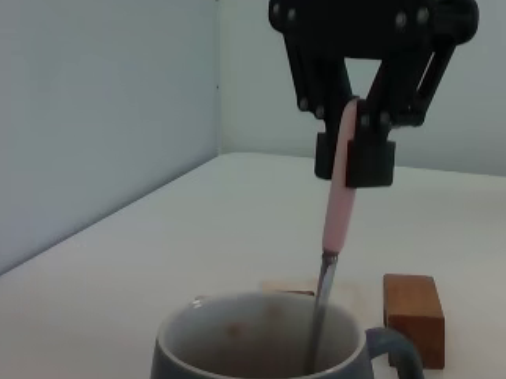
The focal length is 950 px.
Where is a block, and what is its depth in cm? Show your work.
Pixel: (412, 309)
Edge pixels: (384, 321), (443, 321)
Apparent size = 443 - 384 = 59 px
Physical size ≈ 3.1 cm
Depth = focal length · physical size / apparent size = 950 · 3.1 / 59 = 49.9 cm
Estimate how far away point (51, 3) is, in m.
0.711
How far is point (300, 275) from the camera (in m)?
0.656
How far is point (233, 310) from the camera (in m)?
0.400
